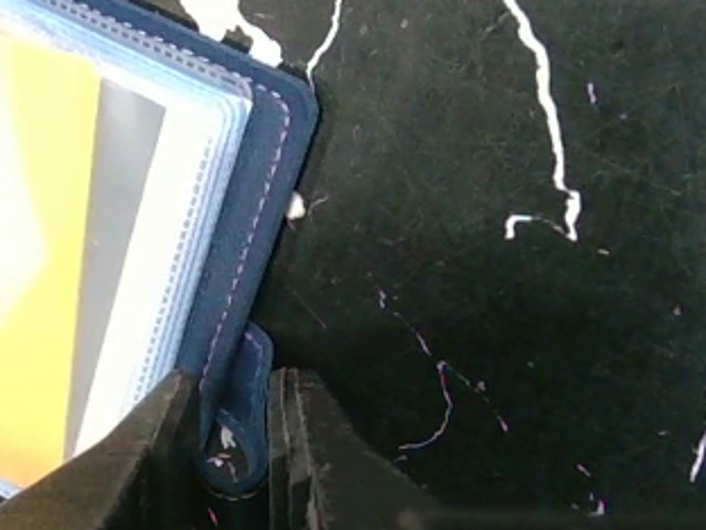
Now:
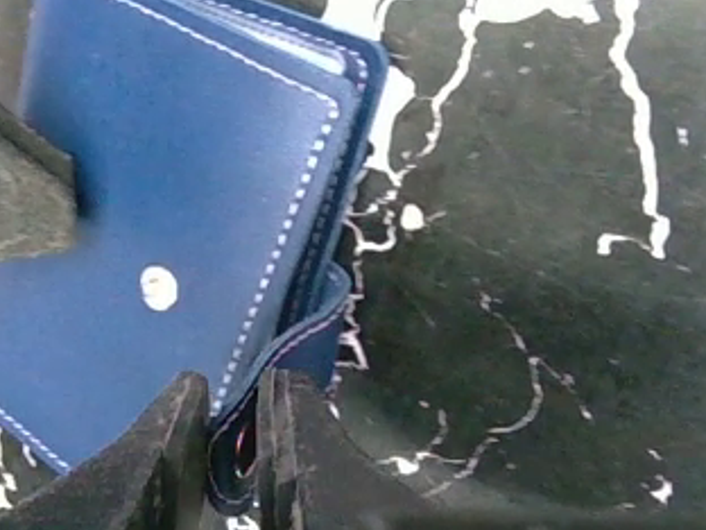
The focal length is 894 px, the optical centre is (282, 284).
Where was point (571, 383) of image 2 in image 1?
[484, 391]
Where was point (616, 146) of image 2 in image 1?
[516, 108]
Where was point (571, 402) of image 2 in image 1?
[486, 412]
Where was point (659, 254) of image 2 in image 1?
[573, 236]
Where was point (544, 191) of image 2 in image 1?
[437, 167]
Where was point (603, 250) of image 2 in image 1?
[509, 233]
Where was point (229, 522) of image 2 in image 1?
out of view
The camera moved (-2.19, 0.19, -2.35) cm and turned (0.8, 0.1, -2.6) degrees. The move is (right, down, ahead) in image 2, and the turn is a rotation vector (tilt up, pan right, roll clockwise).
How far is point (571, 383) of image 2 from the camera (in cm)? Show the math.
Match in image 1: (484, 391)
Lens distortion: small
Corrected for the turn = (484, 391) rotated by (-0.8, -0.1, 2.6) degrees = (477, 413)
Parallax in x = 477 - 571 = -94 px
Pixels from centre = 477 - 282 = 195 px
Depth = (focal length * move right - pixels from centre * move ahead) / parallax = (894 * (-2.19) - 195 * (-2.35)) / (-94) = (-1957.86 - (-458.25)) / (-94) = -1499.61 / (-94) = 16.0 cm
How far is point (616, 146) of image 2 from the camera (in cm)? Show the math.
Match in image 1: (516, 108)
Lens distortion: small
Corrected for the turn = (516, 108) rotated by (-0.8, -0.1, 2.6) degrees = (521, 132)
Parallax in x = 521 - 616 = -95 px
Pixels from centre = 521 - 282 = 239 px
Depth = (focal length * move right - pixels from centre * move ahead) / parallax = (894 * (-2.19) - 239 * (-2.35)) / (-95) = (-1957.86 - (-561.65)) / (-95) = -1396.21 / (-95) = 14.7 cm
